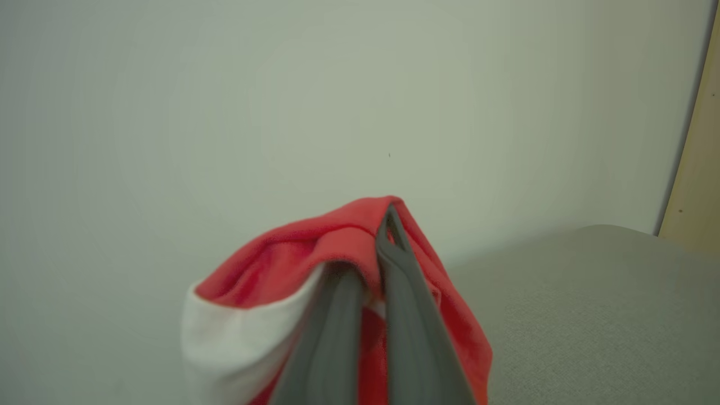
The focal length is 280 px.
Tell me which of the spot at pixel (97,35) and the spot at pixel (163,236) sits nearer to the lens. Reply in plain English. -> Depth-wise, of the spot at pixel (97,35) and the spot at pixel (163,236), the nearer is the spot at pixel (97,35).
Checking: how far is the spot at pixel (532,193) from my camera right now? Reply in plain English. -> Looking through the camera, the spot at pixel (532,193) is about 70.5 centimetres away.
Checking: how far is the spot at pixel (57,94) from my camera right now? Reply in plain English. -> The camera is separated from the spot at pixel (57,94) by 35.3 centimetres.
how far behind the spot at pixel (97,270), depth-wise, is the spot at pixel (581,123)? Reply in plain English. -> Relative to the camera, the spot at pixel (581,123) is deeper than the spot at pixel (97,270) by 21.8 centimetres.
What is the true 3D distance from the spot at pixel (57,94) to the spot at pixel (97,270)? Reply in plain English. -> A straight line from the spot at pixel (57,94) to the spot at pixel (97,270) would be 27.9 centimetres long.
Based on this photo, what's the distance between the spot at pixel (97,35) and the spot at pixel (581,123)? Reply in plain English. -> A straight line from the spot at pixel (97,35) to the spot at pixel (581,123) would be 93.4 centimetres long.
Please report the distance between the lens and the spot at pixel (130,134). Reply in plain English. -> The distance between the camera and the spot at pixel (130,134) comes out to 39.9 centimetres.
